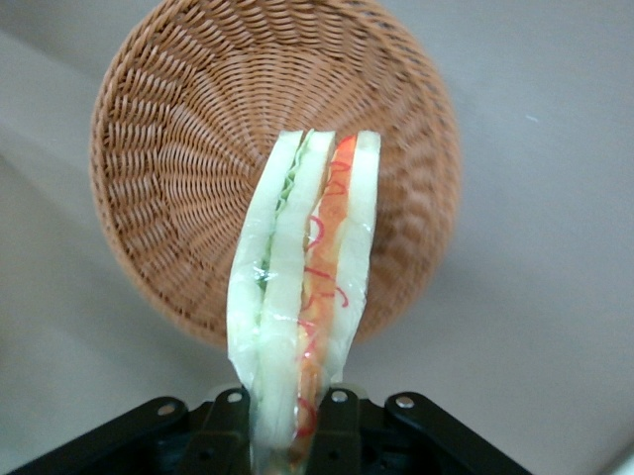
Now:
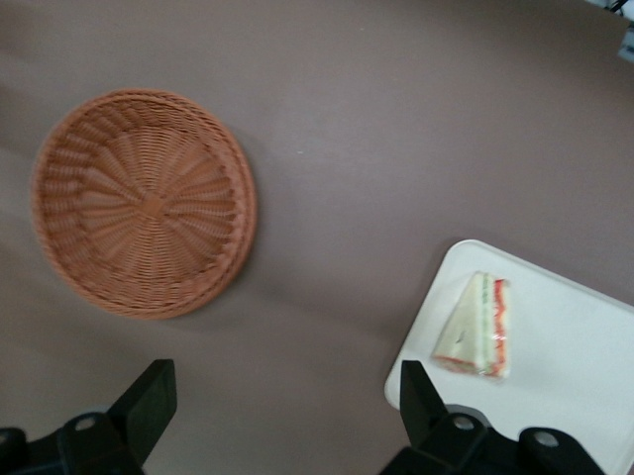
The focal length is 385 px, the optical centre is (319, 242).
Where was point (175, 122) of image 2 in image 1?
[329, 40]
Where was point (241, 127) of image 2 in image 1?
[435, 60]
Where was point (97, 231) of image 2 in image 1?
[180, 205]
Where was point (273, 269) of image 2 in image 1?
[443, 304]
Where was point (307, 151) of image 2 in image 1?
[547, 118]
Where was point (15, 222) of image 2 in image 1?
[73, 174]
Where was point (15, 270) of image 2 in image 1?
[71, 241]
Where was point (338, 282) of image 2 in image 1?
[546, 341]
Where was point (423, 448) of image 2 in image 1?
on the gripper
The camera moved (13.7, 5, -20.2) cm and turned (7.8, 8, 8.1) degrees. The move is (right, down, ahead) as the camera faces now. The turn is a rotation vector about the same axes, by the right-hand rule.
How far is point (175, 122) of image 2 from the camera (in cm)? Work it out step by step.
Match in image 1: (329, 40)
Lens distortion: small
Without the rotation = (329, 40) rotated by (-7.8, -8, -8.1) degrees = (252, 105)
Shift in x = 252 − 175 = 77 px
Pixels from centre = 252 − 319 = -67 px
Depth = (focal length × move right − pixels from centre × move ahead) ÷ shift = (385 × 13.7 − (-67) × (-20.2)) ÷ 77 = (5274.5 − 1353.4) ÷ 77 = 3921.1 ÷ 77 = 50.9 cm
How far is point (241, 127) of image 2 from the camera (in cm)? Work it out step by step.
Match in image 1: (435, 60)
Lens distortion: small
Without the rotation = (435, 60) rotated by (-7.8, -8, -8.1) degrees = (353, 115)
Shift in x = 353 − 241 = 112 px
Pixels from centre = 353 − 319 = 34 px
Depth = (focal length × move right − pixels from centre × move ahead) ÷ shift = (385 × 13.7 − 34 × (-20.2)) ÷ 112 = (5274.5 − (-686.8)) ÷ 112 = 5961.3 ÷ 112 = 53.2 cm
